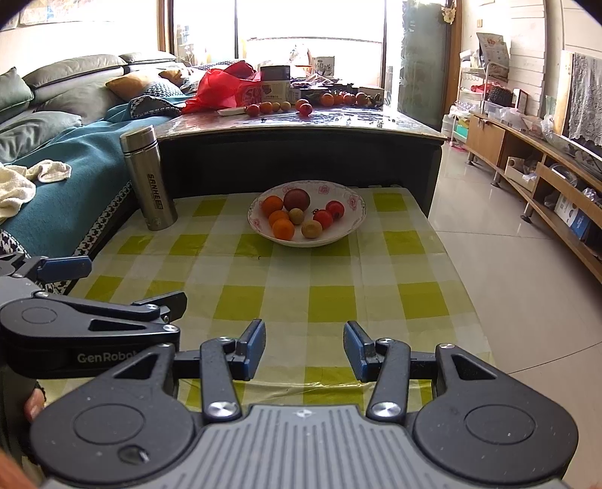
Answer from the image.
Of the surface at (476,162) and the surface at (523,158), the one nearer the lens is the surface at (523,158).
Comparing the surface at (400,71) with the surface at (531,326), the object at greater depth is the surface at (400,71).
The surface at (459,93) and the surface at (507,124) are 0.93 meters apart.
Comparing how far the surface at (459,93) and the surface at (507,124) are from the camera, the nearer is the surface at (507,124).
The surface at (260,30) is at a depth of 2.05 meters.
